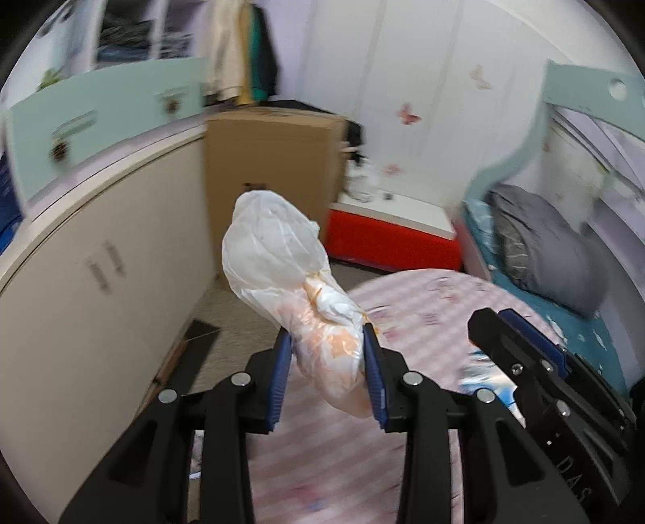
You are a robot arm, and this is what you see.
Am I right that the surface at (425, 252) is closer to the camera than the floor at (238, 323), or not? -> No.
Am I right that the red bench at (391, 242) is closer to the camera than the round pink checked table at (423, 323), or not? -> No.
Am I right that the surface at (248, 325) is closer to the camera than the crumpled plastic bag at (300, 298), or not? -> No.
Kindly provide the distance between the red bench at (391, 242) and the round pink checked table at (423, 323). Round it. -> 96 centimeters.
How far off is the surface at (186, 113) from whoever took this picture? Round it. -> 65 centimeters.
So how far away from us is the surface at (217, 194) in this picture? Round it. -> 81 centimeters.
